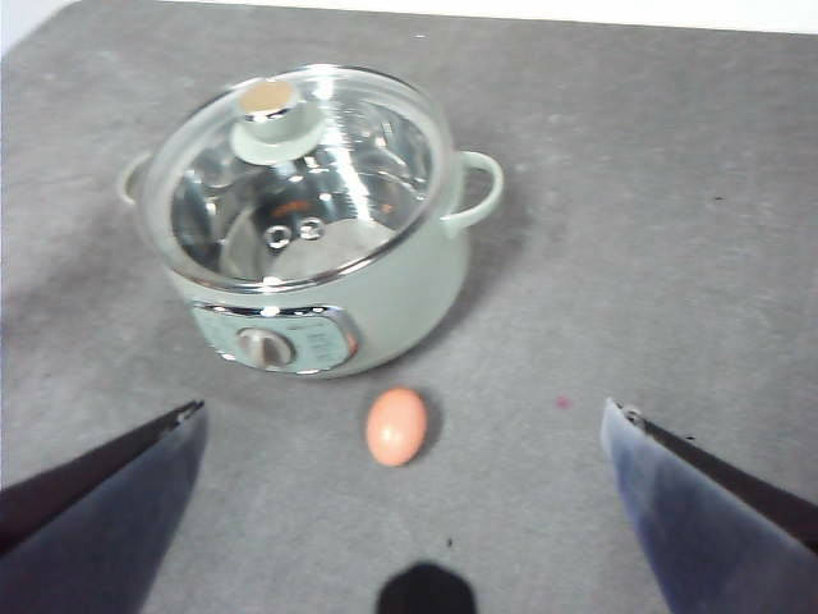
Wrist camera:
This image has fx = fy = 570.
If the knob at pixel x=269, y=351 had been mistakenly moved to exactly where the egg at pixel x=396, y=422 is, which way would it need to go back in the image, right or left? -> Left.
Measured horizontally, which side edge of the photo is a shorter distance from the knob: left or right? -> Left.
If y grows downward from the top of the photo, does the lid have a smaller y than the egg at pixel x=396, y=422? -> Yes.
